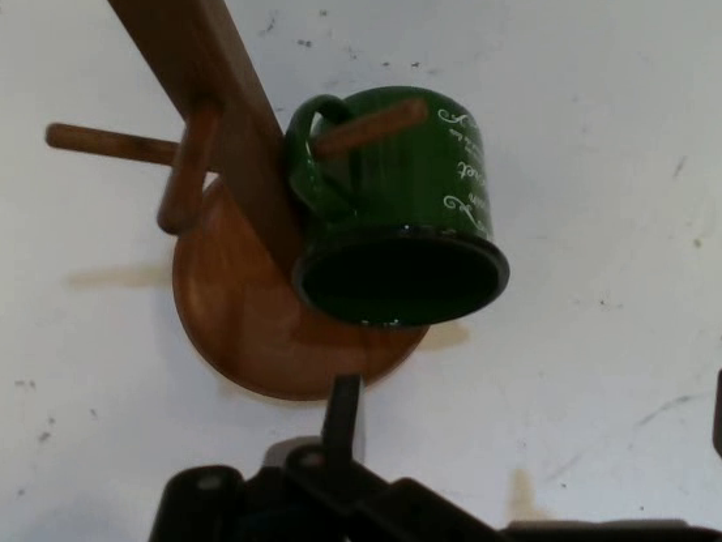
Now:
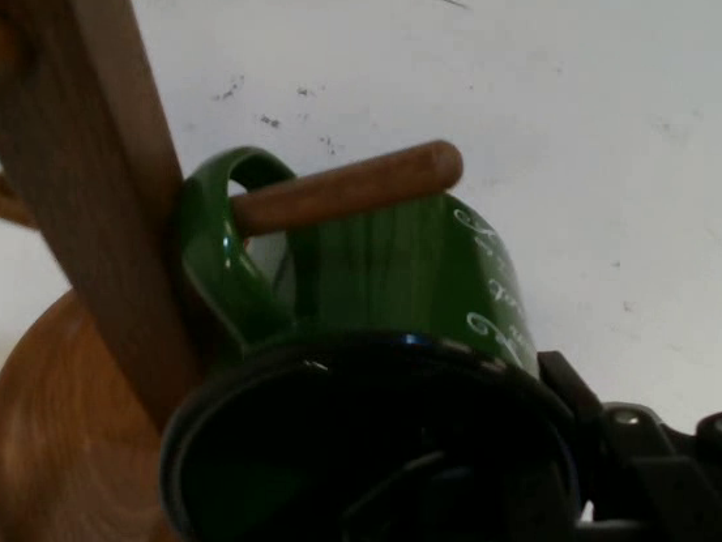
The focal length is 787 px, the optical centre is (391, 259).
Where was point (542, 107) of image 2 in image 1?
out of view
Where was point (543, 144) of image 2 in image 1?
[511, 16]
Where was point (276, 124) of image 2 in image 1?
[309, 44]
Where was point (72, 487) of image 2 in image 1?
[236, 314]
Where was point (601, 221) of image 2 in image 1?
[560, 70]
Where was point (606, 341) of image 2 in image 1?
[569, 160]
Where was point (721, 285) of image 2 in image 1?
[653, 101]
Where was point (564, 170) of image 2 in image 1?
[529, 34]
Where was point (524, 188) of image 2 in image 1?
[499, 56]
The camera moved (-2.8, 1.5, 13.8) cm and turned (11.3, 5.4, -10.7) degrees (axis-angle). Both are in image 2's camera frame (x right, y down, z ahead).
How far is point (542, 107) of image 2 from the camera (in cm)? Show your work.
In image 1: out of view, so can't triangulate
Estimated depth ≈ 38.8 cm
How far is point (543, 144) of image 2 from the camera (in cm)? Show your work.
In image 1: (511, 16)
Lens distortion: small
Without the rotation = (511, 16) rotated by (-11.3, -5.4, 10.7) degrees = (460, 197)
Disparity in x = 460 − 543 = -83 px
Pixels from centre = 460 − 391 = 69 px
Depth = (focal length × move right − pixels from centre × move ahead) ÷ disparity = (787 × (-2.8) − 69 × 13.8) ÷ (-83) = (-2203.6 − 952.2) ÷ (-83) = -3155.8 ÷ (-83) = 38.0 cm
